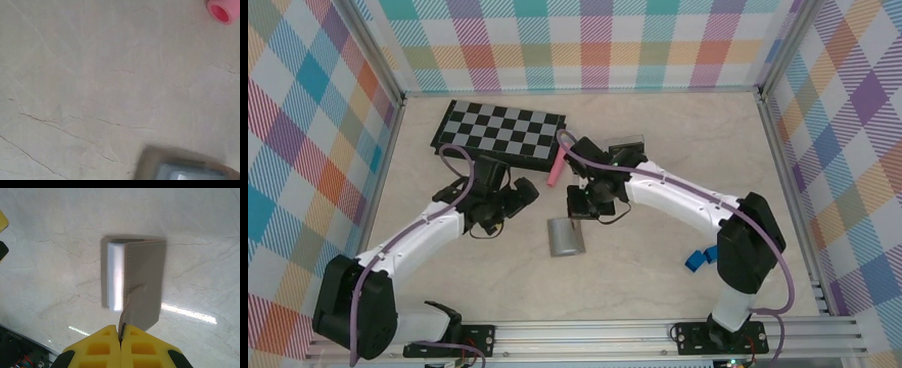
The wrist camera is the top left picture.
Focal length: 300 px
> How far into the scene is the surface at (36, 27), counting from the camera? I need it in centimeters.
Approximately 15.7 cm
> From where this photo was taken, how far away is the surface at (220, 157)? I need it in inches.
Approximately 9.3 in
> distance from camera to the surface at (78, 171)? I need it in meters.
Approximately 0.182 m
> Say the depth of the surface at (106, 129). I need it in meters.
Approximately 0.186 m
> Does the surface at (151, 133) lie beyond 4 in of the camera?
Yes
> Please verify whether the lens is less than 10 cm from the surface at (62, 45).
No
